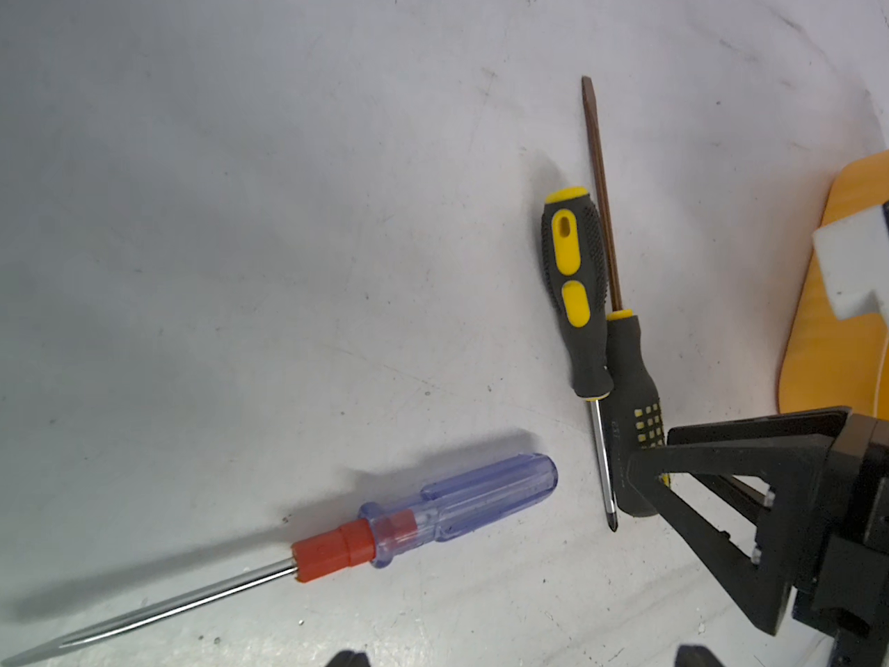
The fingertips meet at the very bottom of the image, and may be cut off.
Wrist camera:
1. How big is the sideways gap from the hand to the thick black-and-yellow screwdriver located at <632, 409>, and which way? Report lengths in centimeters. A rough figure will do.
6 centimeters right
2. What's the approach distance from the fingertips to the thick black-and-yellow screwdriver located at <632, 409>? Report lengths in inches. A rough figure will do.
~5 inches
